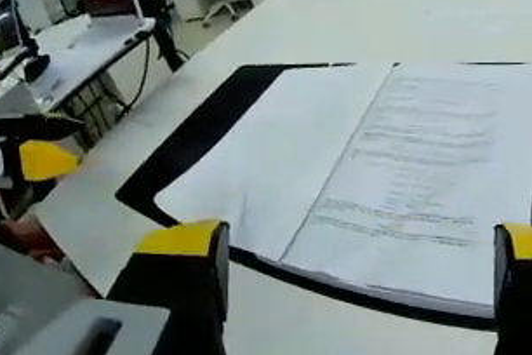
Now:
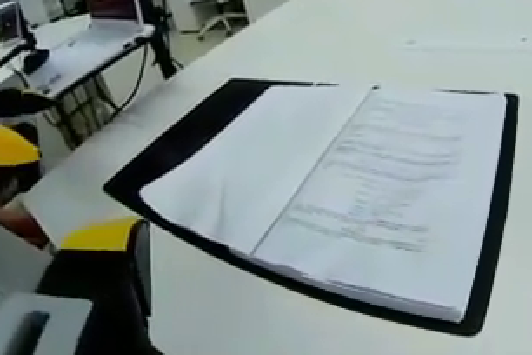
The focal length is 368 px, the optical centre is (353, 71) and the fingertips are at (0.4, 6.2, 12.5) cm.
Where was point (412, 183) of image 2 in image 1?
[449, 168]
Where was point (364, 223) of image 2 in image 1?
[401, 218]
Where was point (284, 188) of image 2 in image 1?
[309, 184]
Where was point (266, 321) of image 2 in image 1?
[303, 331]
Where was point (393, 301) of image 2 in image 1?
[440, 303]
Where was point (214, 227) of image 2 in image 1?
[237, 232]
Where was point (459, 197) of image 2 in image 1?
[501, 181]
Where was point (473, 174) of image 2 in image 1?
[513, 154]
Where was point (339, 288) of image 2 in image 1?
[381, 292]
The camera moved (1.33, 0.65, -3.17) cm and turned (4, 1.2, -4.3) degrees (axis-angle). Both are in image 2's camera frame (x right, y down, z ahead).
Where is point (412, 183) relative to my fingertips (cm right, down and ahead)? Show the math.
Same point in image 1: (449, 168)
Lens distortion: small
Corrected for the turn = (449, 168) rotated by (-4, -1.2, 4.3) degrees = (434, 202)
Disparity in x = 434 - 412 = 22 px
Pixels from centre = 434 - 353 = 81 px
Depth = (focal length · move right - pixels from centre · move ahead) / disparity = (368 · 1.33 - 81 · (-3.17)) / 22 = (489.44 - (-256.77)) / 22 = 746.21 / 22 = 33.9 cm
Right of the camera ≈ 5.8 cm
Down from the camera ≈ 10.8 cm
Offset = (right, down, depth) - fingertips = (5.8, 10.8, 33.9) - (0.4, 6.2, 12.5) = (5.4, 4.6, 21.4) cm
Between the fingers? no
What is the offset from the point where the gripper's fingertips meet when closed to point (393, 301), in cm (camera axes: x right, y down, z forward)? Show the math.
Same point in image 1: (440, 303)
Lens distortion: too large to triangulate
Estimated depth ≈ 22.7 cm
Right of the camera ≈ 2.9 cm
Down from the camera ≈ 16.7 cm
Offset = (right, down, depth) - fingertips = (2.9, 16.7, 22.7) - (0.4, 6.2, 12.5) = (2.5, 10.5, 10.2) cm
Between the fingers? no
